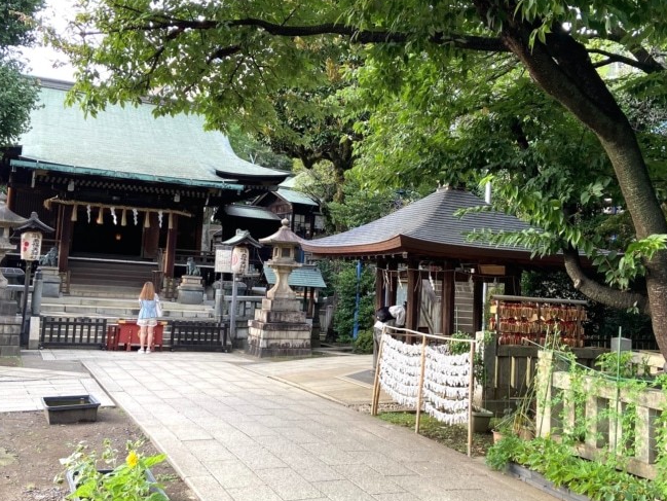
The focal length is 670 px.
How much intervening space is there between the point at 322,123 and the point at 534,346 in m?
18.4

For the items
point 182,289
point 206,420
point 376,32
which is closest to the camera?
point 376,32

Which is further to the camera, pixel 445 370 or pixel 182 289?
pixel 182 289

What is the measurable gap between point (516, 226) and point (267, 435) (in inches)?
259

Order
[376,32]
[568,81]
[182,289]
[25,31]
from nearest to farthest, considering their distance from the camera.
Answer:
[568,81] → [376,32] → [25,31] → [182,289]

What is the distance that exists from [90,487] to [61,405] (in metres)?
4.39

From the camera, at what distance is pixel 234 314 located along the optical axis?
1833 cm

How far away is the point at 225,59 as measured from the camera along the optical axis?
8306 mm

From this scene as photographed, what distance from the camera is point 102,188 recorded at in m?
23.6

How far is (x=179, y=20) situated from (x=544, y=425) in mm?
5811

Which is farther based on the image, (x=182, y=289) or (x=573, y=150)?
(x=182, y=289)

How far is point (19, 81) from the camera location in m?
17.7

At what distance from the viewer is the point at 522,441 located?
21.5 feet

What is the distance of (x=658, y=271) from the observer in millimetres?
6066

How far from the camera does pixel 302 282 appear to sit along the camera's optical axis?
20.1 m

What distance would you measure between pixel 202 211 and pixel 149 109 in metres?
6.61

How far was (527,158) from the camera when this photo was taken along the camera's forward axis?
7.38m

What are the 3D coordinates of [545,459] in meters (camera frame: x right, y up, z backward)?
(1.93, -1.90, -6.11)

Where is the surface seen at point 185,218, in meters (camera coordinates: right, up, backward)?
(-5.66, 1.24, -25.85)

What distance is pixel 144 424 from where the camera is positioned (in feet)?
26.0

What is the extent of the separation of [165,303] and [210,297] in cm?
164

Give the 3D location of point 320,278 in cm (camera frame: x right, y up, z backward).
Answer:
(-40, -84, -2065)
